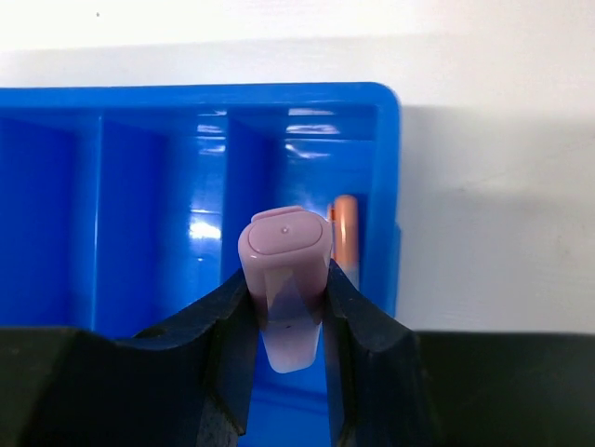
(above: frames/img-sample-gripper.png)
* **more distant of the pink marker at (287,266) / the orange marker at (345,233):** the orange marker
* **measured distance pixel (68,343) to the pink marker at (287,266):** 7.1 centimeters
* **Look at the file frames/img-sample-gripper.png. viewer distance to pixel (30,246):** 25.9 centimeters
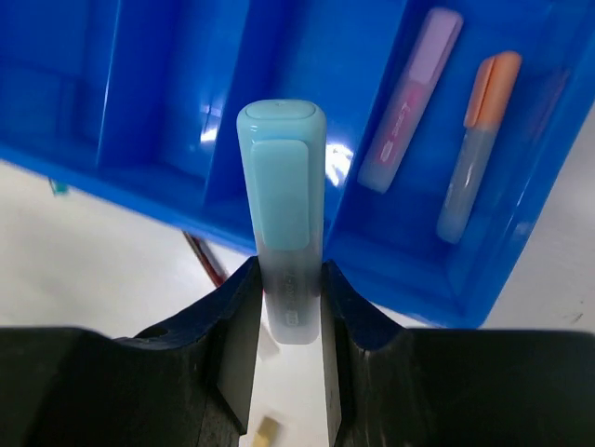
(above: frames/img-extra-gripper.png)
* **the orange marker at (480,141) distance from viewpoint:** 22.3 centimeters
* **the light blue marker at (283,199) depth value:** 10.8 centimeters
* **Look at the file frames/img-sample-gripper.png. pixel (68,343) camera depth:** 3.3 centimeters
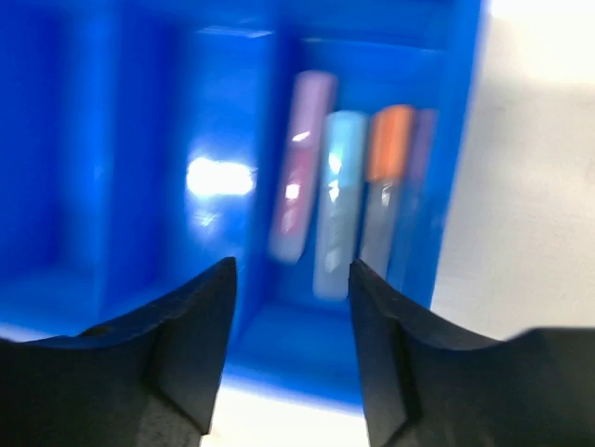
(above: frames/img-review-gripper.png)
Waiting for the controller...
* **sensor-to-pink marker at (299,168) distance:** 21.8 centimeters
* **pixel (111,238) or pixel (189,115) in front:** pixel (111,238)
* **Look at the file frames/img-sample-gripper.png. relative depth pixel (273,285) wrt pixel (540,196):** -11.0 centimeters
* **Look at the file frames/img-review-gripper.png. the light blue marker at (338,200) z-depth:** 21.8 centimeters
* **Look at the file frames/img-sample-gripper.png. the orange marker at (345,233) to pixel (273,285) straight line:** 11.6 centimeters
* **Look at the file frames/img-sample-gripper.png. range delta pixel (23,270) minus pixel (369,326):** 17.6 centimeters
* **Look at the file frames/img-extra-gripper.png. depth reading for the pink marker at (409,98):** 22.7 centimeters
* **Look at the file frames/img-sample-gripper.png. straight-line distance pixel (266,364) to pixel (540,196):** 20.8 centimeters
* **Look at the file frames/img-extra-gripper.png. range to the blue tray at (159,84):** 27.4 centimeters
